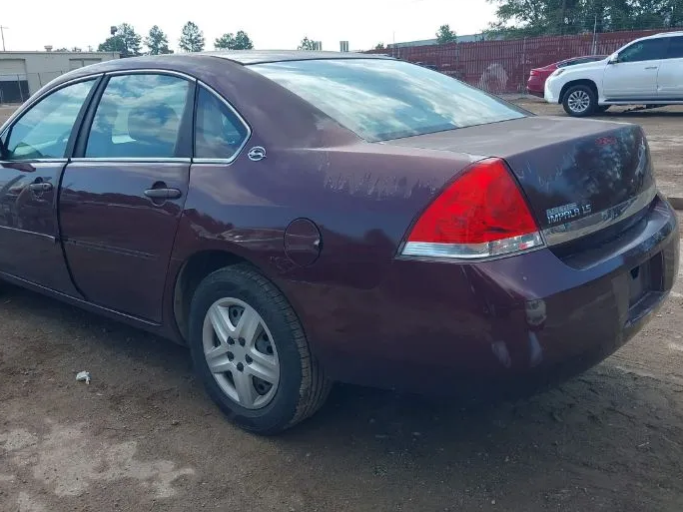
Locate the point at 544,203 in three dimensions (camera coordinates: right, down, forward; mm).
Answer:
(681, -178, 2399)

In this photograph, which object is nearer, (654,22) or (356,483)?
(356,483)

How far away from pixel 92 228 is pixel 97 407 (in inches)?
34.4

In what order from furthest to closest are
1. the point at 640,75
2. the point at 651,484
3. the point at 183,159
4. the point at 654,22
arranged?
the point at 654,22
the point at 640,75
the point at 183,159
the point at 651,484

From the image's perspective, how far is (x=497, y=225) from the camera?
2.29 meters

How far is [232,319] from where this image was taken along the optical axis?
2.98 m

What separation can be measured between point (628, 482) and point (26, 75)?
5733 centimetres

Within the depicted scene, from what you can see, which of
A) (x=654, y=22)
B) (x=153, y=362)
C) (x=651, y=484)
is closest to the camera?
(x=651, y=484)

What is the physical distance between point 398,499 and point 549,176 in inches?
49.9

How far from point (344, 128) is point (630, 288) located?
49.1 inches

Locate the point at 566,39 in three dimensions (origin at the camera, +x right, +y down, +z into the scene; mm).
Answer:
(8236, -7938, 26199)

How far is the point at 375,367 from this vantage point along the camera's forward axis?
2542 millimetres

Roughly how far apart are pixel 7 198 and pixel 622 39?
2525 centimetres

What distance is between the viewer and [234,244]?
2.78 m

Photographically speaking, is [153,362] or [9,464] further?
[153,362]

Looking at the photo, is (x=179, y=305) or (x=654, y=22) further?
(x=654, y=22)

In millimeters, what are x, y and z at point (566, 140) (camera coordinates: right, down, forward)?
(821, -423, 2614)

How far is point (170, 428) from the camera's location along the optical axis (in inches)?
122

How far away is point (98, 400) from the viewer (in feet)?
11.1

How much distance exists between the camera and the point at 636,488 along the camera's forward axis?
8.47 ft

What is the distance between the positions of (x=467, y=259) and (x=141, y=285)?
5.60 ft

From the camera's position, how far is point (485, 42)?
90.0ft

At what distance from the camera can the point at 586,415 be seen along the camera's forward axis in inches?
122
